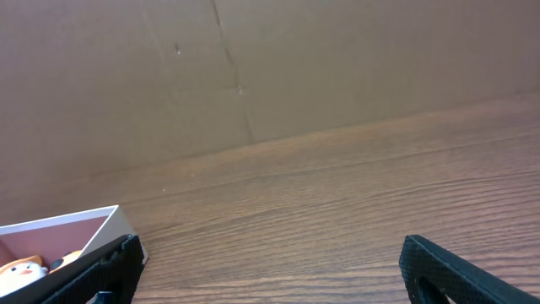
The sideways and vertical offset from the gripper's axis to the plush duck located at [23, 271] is 311 millimetres to the left and 211 millimetres down.
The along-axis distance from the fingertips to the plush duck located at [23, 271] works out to 176 millimetres.
